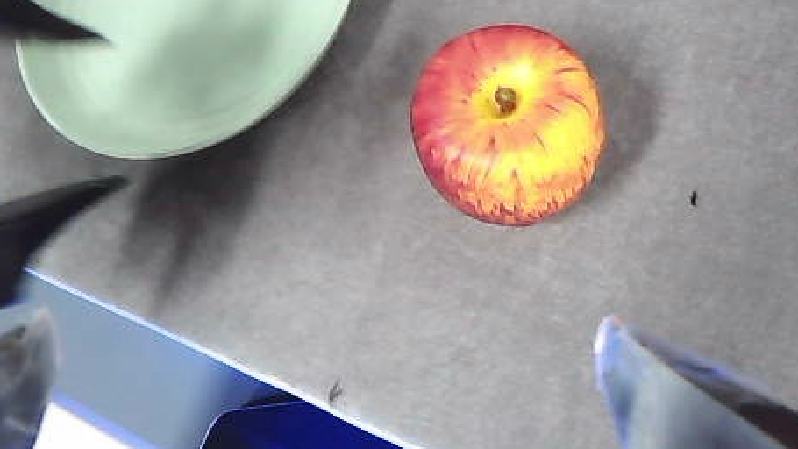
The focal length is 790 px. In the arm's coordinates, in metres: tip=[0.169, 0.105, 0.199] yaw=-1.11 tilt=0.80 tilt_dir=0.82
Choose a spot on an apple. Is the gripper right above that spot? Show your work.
Apple: pixel (507, 118)
Going straight down, the gripper lands at: (501, 426)
Gap right in the image ≈ 0.019 m
Gap up in the image ≈ 0.098 m
Image right, in the arm's axes = (cos(yaw), sin(yaw)) = (cos(-1.11), sin(-1.11)) = (0.445, -0.896)
Image up, in the arm's axes = (-sin(yaw), cos(yaw)) = (0.896, 0.445)
Move = gap right × image right + gap up × image up = 0.019 × (0.445, -0.896) + 0.098 × (0.896, 0.445) = (0.096, 0.027) m
New position = tip + move = (0.169, 0.105) + (0.096, 0.027) = (0.265, 0.132) m
Distance to move = √(0.096² + 0.027²) = 0.100 m
Lined up (within 0.02 m)? 0.100 ≥ 0.02, so no
